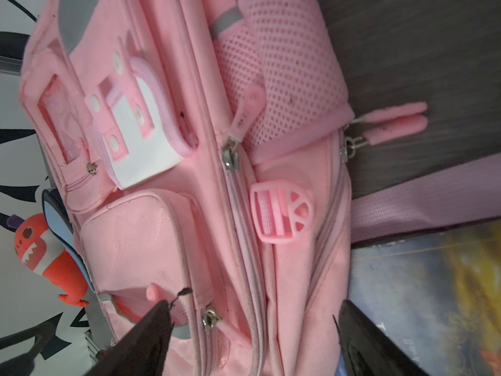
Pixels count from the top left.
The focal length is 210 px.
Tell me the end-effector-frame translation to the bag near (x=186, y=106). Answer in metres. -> 0.040 m to the left; 0.073 m up; 0.072 m forward
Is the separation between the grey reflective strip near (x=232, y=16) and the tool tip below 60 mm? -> No
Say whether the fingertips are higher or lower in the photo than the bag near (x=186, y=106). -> Lower
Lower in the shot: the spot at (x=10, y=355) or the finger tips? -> The spot at (x=10, y=355)
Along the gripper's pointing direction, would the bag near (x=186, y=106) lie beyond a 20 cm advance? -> No
